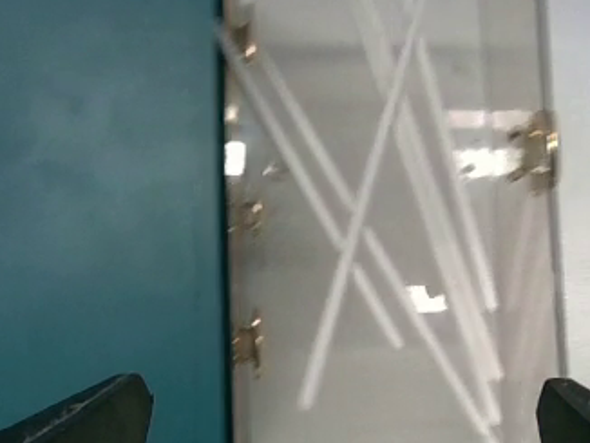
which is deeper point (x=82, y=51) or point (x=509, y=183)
point (x=509, y=183)

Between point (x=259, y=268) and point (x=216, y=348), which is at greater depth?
point (x=259, y=268)

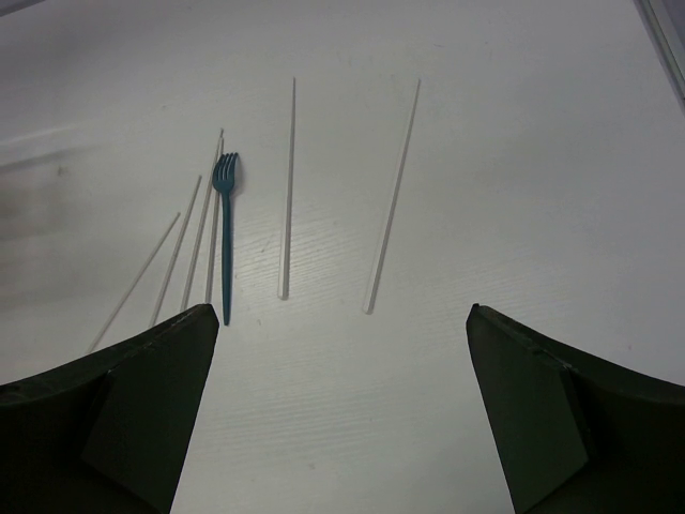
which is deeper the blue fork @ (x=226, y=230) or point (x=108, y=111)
point (x=108, y=111)

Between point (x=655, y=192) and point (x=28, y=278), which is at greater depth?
point (x=28, y=278)

